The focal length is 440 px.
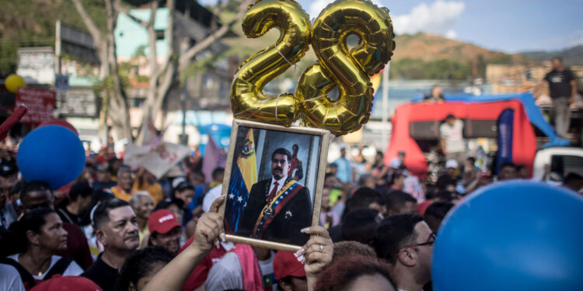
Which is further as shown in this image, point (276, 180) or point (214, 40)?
point (214, 40)

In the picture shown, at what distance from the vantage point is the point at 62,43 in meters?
24.1

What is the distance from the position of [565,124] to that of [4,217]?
34.2 ft

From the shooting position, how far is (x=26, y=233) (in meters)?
3.35

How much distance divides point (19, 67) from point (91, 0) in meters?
12.3

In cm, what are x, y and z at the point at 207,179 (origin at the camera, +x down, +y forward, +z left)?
(74, 955, 181)

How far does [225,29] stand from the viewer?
43.1 feet

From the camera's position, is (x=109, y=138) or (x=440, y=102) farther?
(x=109, y=138)

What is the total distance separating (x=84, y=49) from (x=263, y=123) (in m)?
27.8

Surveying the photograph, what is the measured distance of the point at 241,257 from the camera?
307cm

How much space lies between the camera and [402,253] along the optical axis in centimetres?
264

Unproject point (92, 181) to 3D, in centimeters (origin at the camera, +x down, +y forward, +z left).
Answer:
(70, 861, 387)

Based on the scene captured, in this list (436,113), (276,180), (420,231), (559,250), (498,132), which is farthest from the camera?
(436,113)

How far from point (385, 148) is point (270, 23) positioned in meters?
17.9

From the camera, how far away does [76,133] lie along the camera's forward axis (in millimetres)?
4754

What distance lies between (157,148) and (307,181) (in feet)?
20.2

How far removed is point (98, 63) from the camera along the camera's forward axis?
28734 millimetres

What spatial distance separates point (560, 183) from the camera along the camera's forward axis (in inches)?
241

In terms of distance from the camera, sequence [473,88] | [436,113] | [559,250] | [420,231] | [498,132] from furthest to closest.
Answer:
1. [473,88]
2. [436,113]
3. [498,132]
4. [420,231]
5. [559,250]

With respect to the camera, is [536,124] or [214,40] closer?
[536,124]

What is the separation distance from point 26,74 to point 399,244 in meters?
25.4

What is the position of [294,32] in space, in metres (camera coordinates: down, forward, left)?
(-0.54, 2.12, -0.02)

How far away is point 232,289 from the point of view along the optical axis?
8.75 feet
